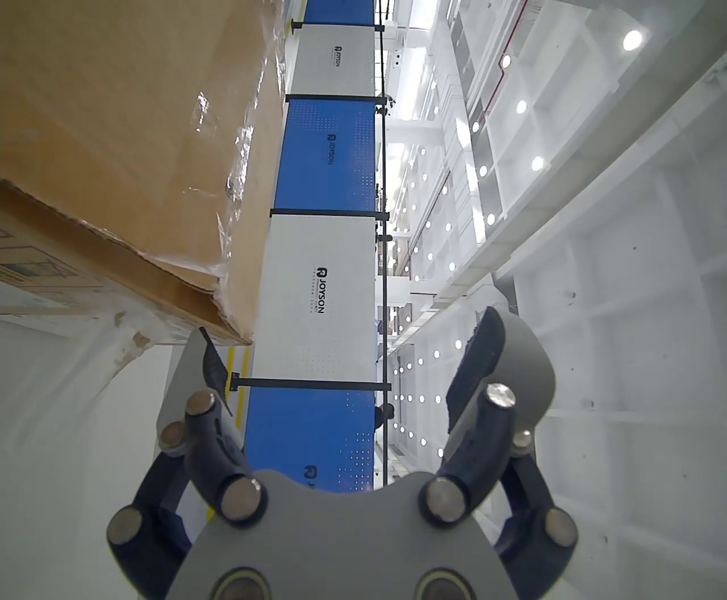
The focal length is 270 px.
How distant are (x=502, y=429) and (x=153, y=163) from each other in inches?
6.17

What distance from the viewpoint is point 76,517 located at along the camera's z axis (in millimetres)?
230

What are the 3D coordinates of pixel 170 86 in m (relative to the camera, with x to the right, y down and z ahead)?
(-0.081, -0.096, 0.113)

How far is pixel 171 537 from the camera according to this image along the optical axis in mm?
63

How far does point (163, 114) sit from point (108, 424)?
12.32 inches

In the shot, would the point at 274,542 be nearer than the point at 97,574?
Yes

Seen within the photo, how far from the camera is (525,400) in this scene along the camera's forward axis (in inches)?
2.91

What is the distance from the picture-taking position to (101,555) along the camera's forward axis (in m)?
0.252

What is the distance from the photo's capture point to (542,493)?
0.224ft

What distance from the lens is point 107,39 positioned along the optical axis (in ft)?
0.263

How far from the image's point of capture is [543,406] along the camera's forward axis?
0.240 ft

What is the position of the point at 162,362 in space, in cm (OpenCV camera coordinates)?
(-25.2, 8.0, 35.4)

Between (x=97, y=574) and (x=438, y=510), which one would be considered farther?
(x=97, y=574)

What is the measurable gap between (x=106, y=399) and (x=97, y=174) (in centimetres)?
28.5

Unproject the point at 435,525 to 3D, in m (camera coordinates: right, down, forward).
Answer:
(0.016, 0.043, 0.052)

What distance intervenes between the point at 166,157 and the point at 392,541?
157mm

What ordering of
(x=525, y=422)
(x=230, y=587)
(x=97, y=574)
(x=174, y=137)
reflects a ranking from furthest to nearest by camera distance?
(x=97, y=574) → (x=174, y=137) → (x=525, y=422) → (x=230, y=587)

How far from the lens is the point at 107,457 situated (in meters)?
0.271

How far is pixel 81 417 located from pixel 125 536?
0.280 metres

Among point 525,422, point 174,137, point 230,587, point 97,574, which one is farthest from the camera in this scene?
point 97,574

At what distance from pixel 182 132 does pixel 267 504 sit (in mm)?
155

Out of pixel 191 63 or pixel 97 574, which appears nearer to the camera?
pixel 191 63

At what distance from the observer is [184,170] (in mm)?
129
